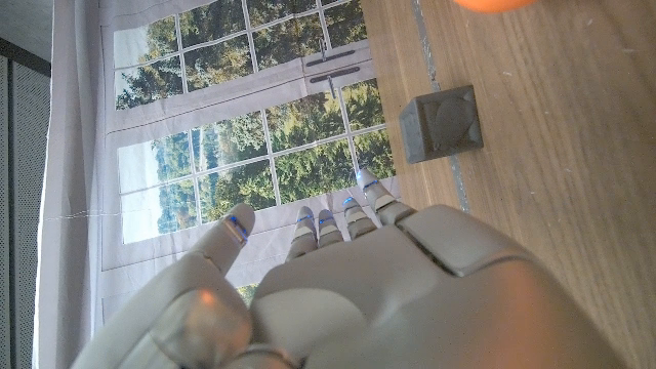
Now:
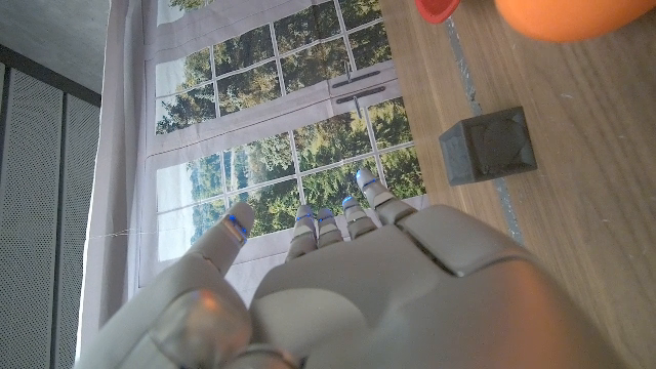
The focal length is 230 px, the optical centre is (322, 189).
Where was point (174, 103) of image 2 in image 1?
[136, 75]
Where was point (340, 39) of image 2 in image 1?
[315, 14]
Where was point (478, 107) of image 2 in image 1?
[437, 86]
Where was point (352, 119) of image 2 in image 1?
[325, 99]
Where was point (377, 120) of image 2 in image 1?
[351, 101]
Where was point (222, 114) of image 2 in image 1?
[190, 89]
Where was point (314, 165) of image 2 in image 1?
[286, 146]
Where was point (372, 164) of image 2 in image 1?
[345, 146]
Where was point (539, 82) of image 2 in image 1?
[486, 60]
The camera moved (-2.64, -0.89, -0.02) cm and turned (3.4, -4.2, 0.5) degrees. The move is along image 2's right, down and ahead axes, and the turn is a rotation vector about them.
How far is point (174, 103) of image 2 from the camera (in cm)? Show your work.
Match in image 1: (136, 75)
Lens distortion: small, but non-square pixels can throw off triangulation
Depth by eye ≈ 69.9 cm
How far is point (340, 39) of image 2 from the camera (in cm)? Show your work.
Match in image 1: (315, 14)
Lens distortion: small, but non-square pixels can throw off triangulation
Depth by eye ≈ 64.0 cm
